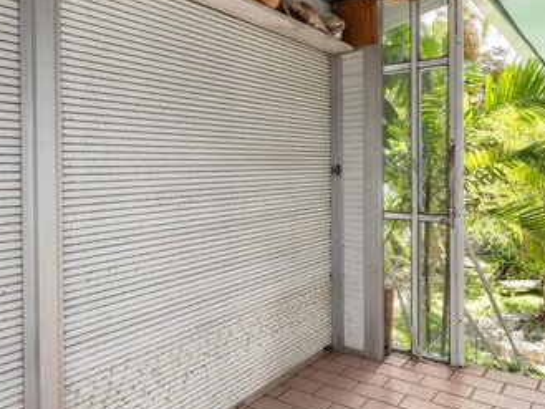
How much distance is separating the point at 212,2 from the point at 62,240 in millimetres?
1471

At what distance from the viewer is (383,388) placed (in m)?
3.02

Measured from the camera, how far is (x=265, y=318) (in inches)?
118

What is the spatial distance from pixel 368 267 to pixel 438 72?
1543mm

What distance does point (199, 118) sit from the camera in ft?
8.04

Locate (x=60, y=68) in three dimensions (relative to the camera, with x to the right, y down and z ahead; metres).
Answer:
(-0.85, -0.55, 1.82)

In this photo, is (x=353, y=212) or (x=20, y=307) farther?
(x=353, y=212)

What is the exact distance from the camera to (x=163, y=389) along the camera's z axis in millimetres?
2344

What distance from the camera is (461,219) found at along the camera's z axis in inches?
123

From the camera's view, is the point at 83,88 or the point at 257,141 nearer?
the point at 83,88

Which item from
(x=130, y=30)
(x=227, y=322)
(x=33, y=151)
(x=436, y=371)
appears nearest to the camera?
(x=33, y=151)

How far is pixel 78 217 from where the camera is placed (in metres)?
1.94

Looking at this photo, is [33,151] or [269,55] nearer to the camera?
[33,151]

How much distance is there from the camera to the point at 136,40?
6.93 feet

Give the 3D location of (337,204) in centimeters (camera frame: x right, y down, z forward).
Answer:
(52, -1, 357)

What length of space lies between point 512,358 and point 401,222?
2.71 meters

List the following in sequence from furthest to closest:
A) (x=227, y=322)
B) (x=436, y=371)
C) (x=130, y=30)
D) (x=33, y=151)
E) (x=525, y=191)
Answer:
(x=525, y=191) > (x=436, y=371) > (x=227, y=322) > (x=130, y=30) > (x=33, y=151)

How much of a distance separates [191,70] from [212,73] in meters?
0.16

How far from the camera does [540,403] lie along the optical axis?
275cm

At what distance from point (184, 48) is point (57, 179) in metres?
0.98

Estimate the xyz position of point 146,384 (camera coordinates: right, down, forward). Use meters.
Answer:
(-0.60, 0.86, 2.26)

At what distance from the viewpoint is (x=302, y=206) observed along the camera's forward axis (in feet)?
10.8

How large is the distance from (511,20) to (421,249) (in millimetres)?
1975
